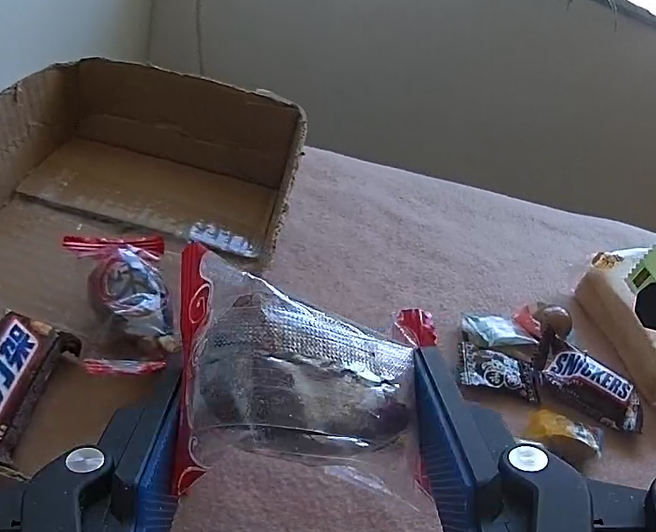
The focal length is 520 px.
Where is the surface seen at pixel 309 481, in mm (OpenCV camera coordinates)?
(-7, 87, 198)

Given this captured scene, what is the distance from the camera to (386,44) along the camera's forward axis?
2.323 ft

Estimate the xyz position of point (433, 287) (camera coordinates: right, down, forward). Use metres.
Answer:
(0.064, 0.013, 0.312)

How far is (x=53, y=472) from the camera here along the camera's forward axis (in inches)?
2.79

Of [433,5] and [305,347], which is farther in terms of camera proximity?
[433,5]

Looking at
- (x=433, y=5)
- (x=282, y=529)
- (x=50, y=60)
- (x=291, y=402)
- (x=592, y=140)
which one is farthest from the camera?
(x=592, y=140)

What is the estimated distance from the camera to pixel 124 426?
8.6cm

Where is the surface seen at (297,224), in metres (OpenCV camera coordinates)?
(-0.019, -0.026, 0.326)

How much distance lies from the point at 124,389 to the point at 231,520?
0.07 meters

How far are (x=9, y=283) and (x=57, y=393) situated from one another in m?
0.07

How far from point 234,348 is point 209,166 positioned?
0.840ft

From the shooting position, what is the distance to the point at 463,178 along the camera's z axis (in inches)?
33.52

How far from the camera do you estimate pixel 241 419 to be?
0.10m

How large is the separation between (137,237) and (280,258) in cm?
8.2

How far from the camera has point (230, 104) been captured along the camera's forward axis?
0.31 m

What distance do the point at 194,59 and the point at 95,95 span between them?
1.476 ft

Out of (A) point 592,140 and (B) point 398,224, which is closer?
(B) point 398,224

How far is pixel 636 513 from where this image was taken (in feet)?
0.22

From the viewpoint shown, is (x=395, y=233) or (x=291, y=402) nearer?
(x=291, y=402)

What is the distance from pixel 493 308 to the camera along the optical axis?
0.31m

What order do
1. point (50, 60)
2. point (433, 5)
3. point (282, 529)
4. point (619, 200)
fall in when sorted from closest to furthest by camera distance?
1. point (282, 529)
2. point (50, 60)
3. point (433, 5)
4. point (619, 200)

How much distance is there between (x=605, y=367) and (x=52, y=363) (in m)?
0.28

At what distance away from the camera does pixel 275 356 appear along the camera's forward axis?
105mm
